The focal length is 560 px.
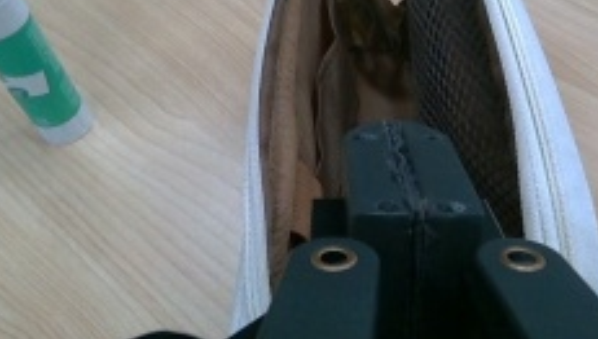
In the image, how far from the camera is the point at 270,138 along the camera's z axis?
0.492ft

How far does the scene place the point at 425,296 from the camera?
8.2cm

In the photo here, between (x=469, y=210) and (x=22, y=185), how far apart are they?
0.245 metres

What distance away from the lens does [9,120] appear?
294mm

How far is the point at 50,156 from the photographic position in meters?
0.280

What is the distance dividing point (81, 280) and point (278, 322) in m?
0.204

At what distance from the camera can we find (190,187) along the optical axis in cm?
26.5

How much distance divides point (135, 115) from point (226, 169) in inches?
2.36

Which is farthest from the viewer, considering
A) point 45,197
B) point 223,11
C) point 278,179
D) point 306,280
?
point 223,11

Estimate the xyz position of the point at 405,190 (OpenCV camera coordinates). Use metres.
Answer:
(0.017, 0.003, 0.089)

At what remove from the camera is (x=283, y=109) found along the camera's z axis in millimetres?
162

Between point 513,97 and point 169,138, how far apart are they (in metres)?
0.185

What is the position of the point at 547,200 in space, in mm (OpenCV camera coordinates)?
(49, 6, 107)

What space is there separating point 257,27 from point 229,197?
0.363 ft

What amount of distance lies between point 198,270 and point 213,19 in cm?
15.2

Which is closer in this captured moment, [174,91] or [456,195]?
[456,195]

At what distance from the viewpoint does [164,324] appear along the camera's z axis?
0.232 metres

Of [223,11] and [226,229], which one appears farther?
[223,11]

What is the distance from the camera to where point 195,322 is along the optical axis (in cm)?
23.2

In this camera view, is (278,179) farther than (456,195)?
Yes

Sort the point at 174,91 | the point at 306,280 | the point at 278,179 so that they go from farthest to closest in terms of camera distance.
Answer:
the point at 174,91 > the point at 278,179 > the point at 306,280

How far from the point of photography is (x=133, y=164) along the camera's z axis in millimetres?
274

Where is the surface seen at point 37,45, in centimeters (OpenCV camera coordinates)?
(-10.7, -5.2, 23.9)
